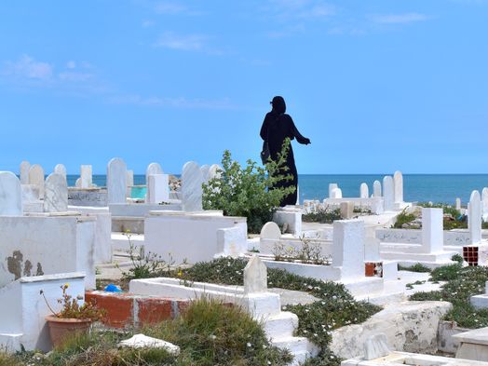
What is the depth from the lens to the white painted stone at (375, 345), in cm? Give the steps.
Edges: (364, 358), (391, 350)
True span across the line of sight ≈ 31.1 cm
Span in the image = √((391 − 364)² + (358 − 350)²) = 28 px
Focal length ≈ 750 px
Distance from the camera = focal length × true span ÷ span in the image = 750 × 31.1 ÷ 28 = 833.0 cm
